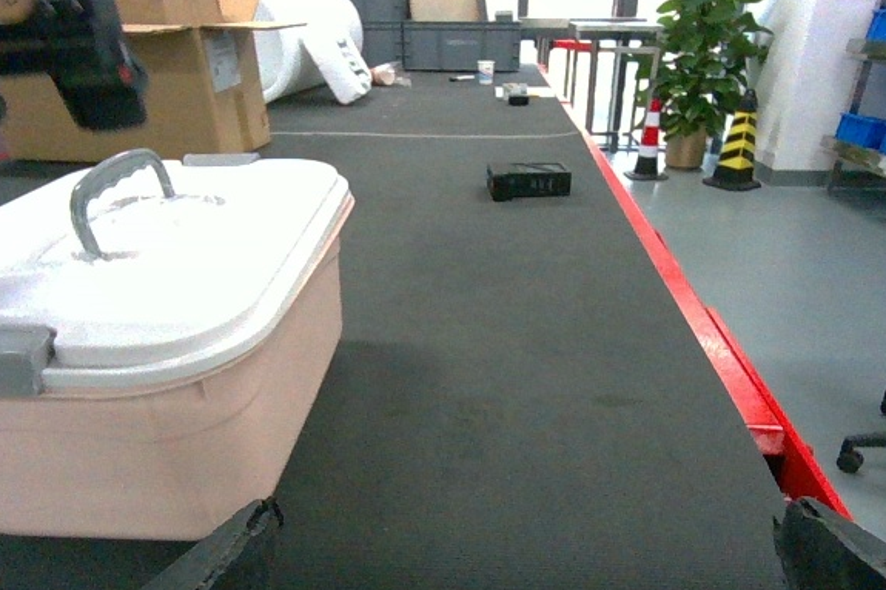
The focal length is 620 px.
**Question:** find the forward offset of the box located at (153, 381) from the fingertips along the gripper's pointing direction
In m, please.
**Answer:** 0.161 meters

**Question:** In which direction and by how much should the end effector translate sideways to align with the box located at (153, 381)? In m, please.
**Answer:** 0.154 meters to the left

